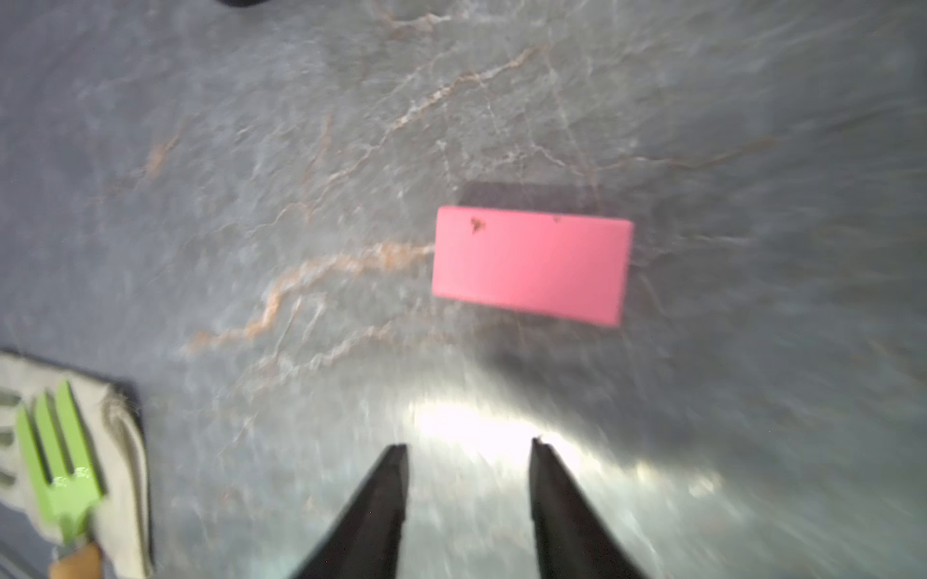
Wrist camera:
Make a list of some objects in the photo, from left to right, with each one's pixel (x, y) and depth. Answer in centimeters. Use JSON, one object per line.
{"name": "beige cloth", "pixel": [119, 524], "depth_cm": 22.3}
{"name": "pink rectangular block", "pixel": [570, 267], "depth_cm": 9.8}

